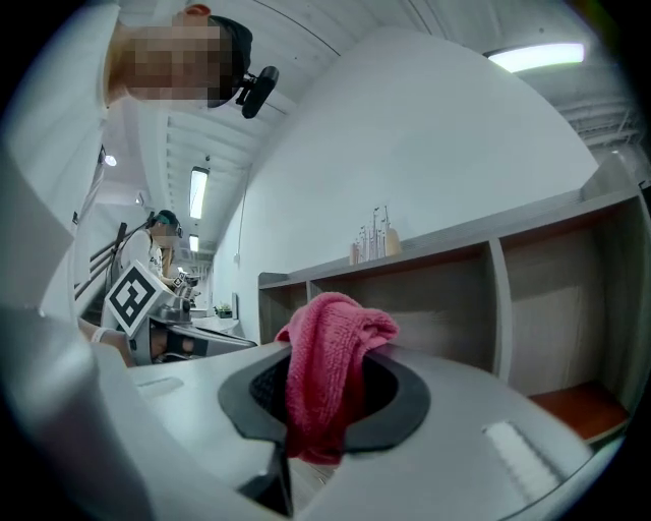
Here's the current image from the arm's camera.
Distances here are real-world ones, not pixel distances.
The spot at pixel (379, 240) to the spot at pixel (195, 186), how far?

218.8 centimeters

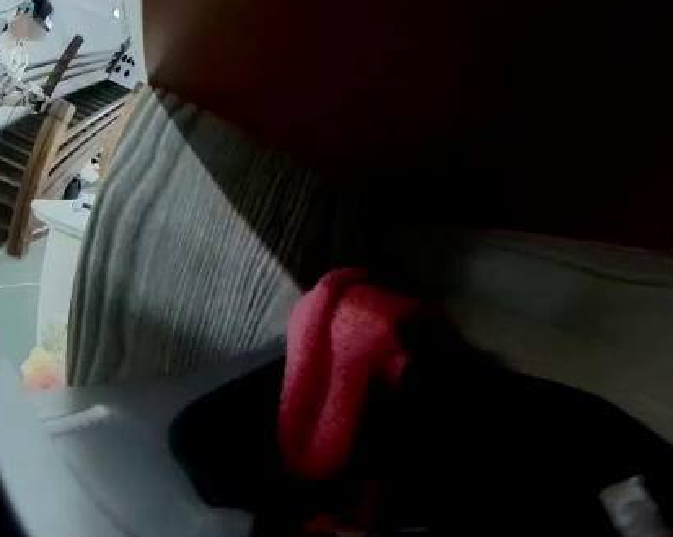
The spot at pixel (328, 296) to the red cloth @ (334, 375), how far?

2.7 centimeters

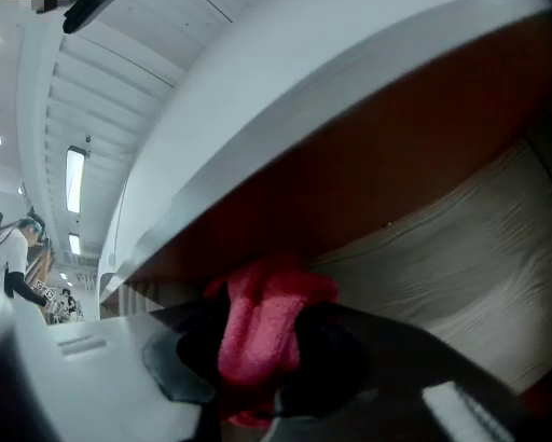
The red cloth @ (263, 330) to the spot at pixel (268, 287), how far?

2.3 centimeters

